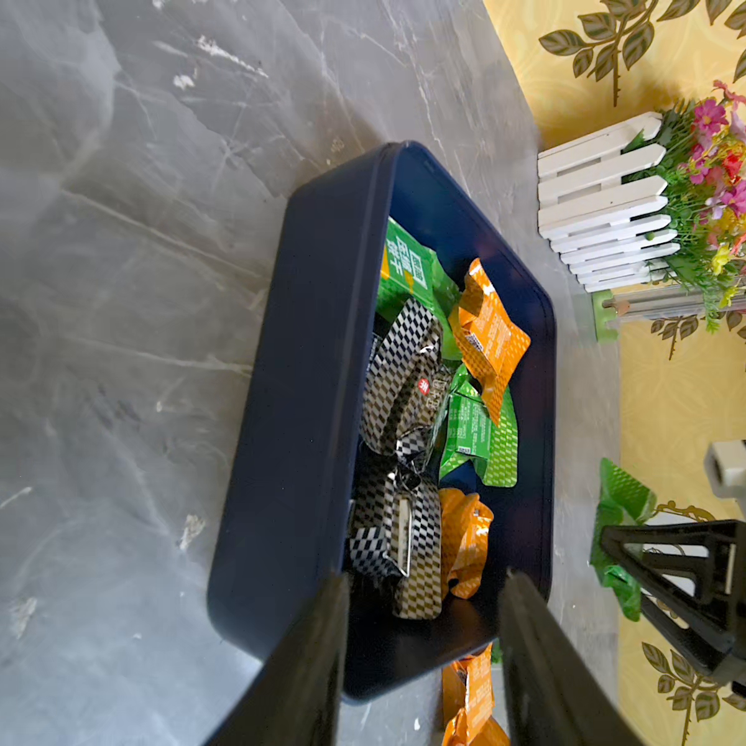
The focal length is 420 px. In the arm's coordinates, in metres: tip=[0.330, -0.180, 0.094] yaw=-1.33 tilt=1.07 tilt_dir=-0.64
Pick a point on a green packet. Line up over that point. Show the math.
Green packet: pixel (411, 270)
Spot straight below the gripper: (258, 549)
Error right in the picture ≈ 0.083 m
Error up in the picture ≈ 0.108 m
Picture right, in the arm's axes = (cos(yaw), sin(yaw)) = (cos(-1.33), sin(-1.33)) = (0.238, -0.971)
Picture up, in the arm's axes = (-sin(yaw), cos(yaw)) = (0.971, 0.238)
Move = error right * picture right + error up * picture up = 0.083 * (0.238, -0.971) + 0.108 * (0.971, 0.238) = (0.125, -0.055) m
Target = tip + move = (0.330, -0.180) + (0.125, -0.055) = (0.455, -0.235) m
Distance to move = sqrt(0.125^2 + (-0.055)^2) = 0.137 m
Lined up before the move (within 0.02 m)? 0.137 >= 0.02, so no
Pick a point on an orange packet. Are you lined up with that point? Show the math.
Orange packet: pixel (495, 345)
Spot straight below the gripper: (258, 549)
Error right in the picture ≈ 0.153 m
Error up in the picture ≈ 0.080 m
Picture right, in the arm's axes = (cos(yaw), sin(yaw)) = (cos(-1.33), sin(-1.33)) = (0.238, -0.971)
Picture up, in the arm's axes = (-sin(yaw), cos(yaw)) = (0.971, 0.238)
Move = error right * picture right + error up * picture up = 0.153 * (0.238, -0.971) + 0.080 * (0.971, 0.238) = (0.114, -0.130) m
Target = tip + move = (0.330, -0.180) + (0.114, -0.130) = (0.444, -0.310) m
Distance to move = sqrt(0.114^2 + (-0.130)^2) = 0.173 m
Lined up (within 0.02 m)? 0.173 >= 0.02, so no
